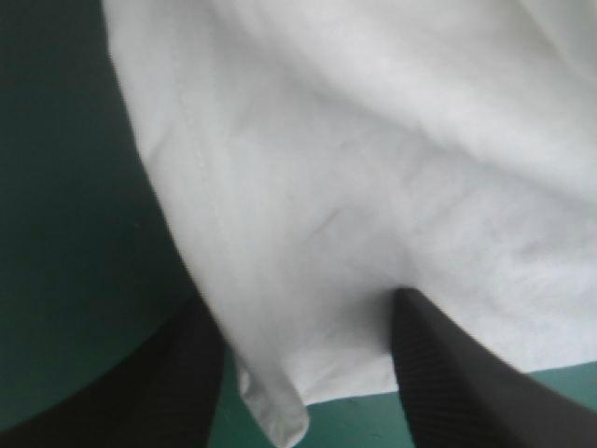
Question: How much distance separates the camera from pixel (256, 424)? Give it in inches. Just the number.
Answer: 5.2

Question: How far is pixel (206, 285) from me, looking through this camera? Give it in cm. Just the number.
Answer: 10.9

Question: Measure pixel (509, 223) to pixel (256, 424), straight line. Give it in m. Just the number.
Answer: 0.087

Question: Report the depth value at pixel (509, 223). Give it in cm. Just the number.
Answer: 10.8

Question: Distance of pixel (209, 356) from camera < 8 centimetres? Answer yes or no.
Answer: no

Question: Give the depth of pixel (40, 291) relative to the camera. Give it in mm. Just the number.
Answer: 115

